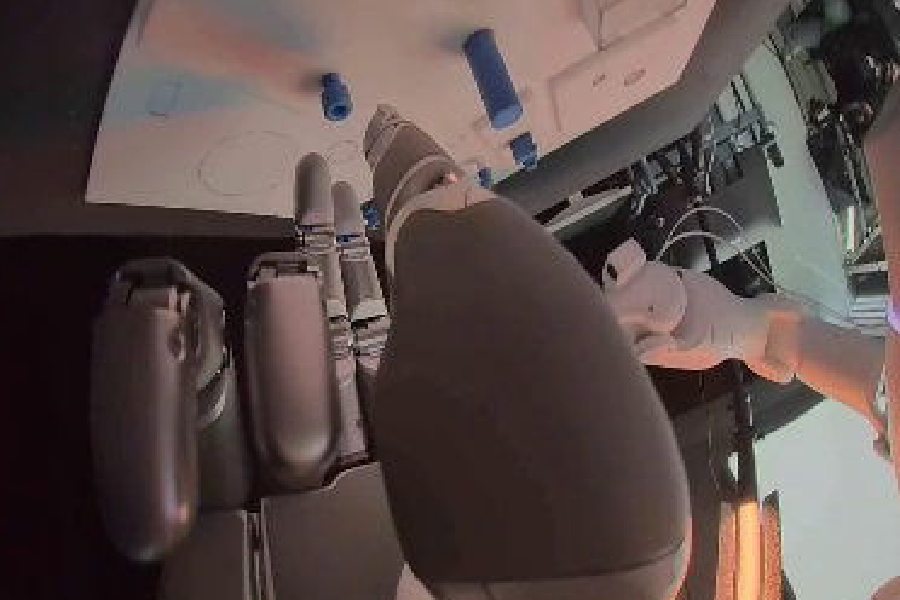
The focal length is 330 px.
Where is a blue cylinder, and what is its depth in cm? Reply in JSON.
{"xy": [489, 71], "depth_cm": 14.1}
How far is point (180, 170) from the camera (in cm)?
15.2
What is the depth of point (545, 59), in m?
0.196
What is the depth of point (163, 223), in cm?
17.4
